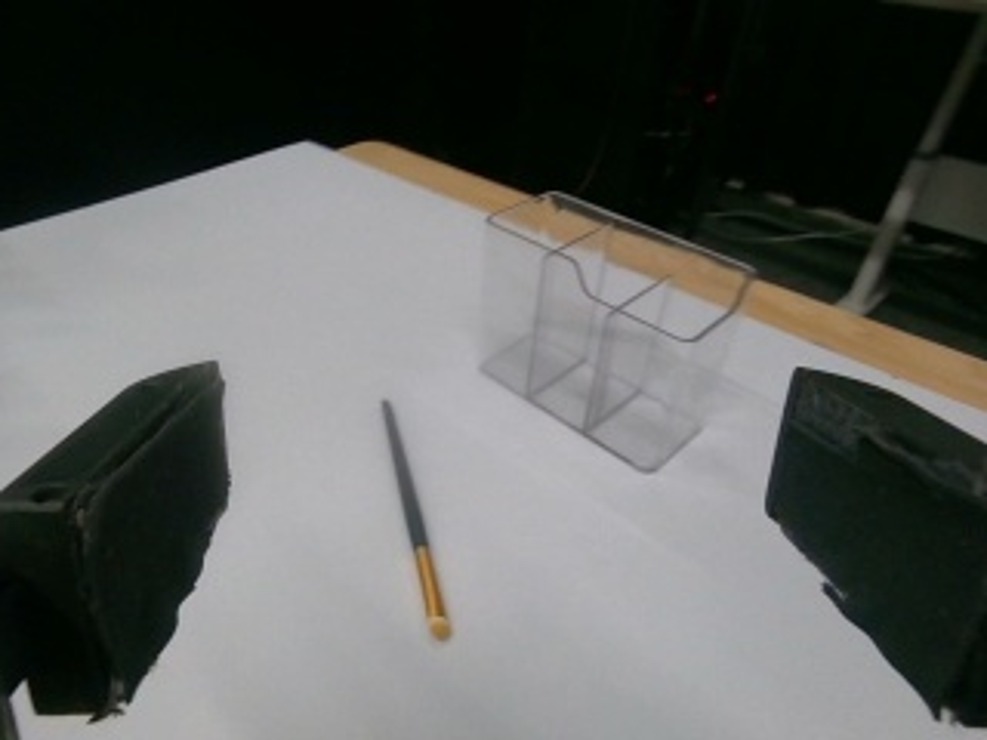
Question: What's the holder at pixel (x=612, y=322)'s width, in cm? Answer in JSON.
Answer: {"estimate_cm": 12.8}

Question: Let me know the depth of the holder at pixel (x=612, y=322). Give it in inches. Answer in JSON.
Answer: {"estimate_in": 12.6}

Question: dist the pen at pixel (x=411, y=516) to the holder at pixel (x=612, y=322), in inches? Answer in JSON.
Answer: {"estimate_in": 5.3}

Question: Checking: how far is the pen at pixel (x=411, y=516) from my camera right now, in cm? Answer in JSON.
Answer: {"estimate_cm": 32.2}

